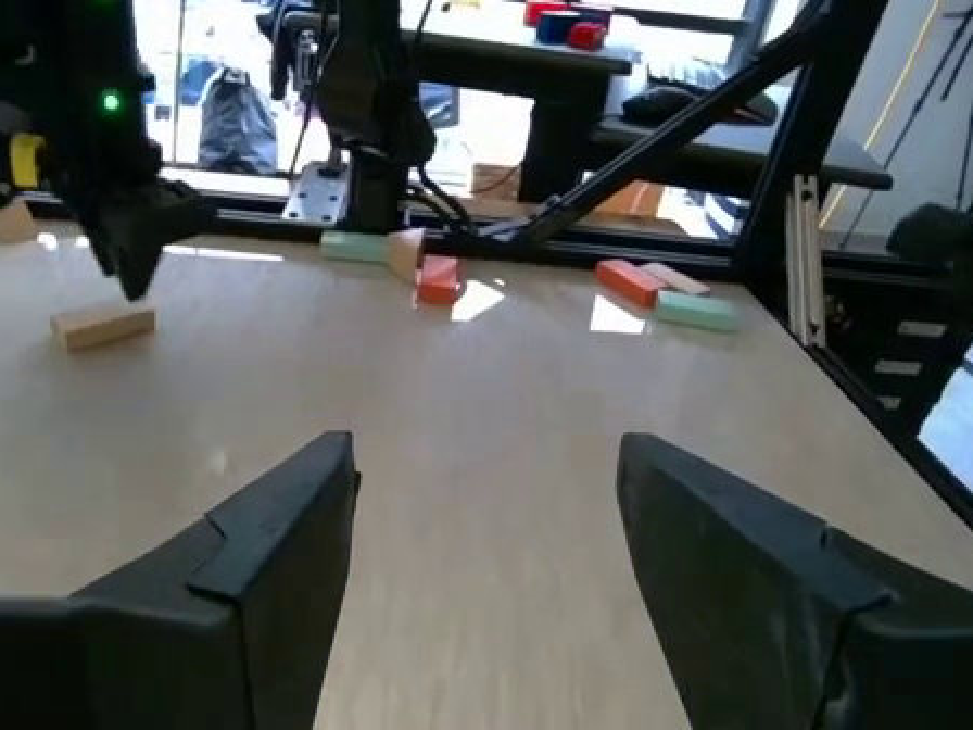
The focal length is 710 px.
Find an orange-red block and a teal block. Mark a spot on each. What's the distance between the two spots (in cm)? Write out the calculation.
Orange-red block: pixel (622, 277), depth: about 61.0 cm
Teal block: pixel (689, 309), depth: about 57.2 cm
Gap in the image plane: about 5.3 cm
Depth gap = 61.0 - 57.2 = 3.8 cm
Distance = sqrt(gap in the image plane^2 + depth gap^2) = sqrt(5.3^2 + 3.8^2) = 6.5 cm
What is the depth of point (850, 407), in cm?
49.4
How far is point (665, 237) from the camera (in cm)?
70.0
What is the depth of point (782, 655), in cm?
6.4
